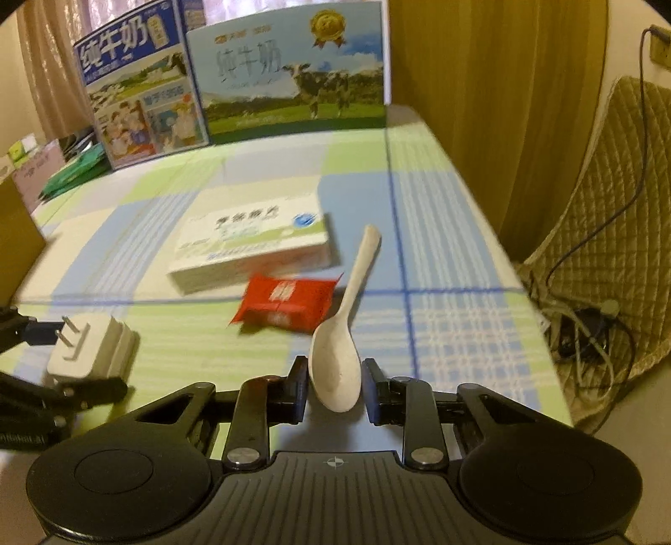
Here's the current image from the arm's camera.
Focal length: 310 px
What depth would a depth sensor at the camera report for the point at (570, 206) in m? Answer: 0.545 metres
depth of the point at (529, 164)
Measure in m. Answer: 0.581 metres
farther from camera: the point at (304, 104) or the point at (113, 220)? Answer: the point at (304, 104)
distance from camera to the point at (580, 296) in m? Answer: 0.529 metres
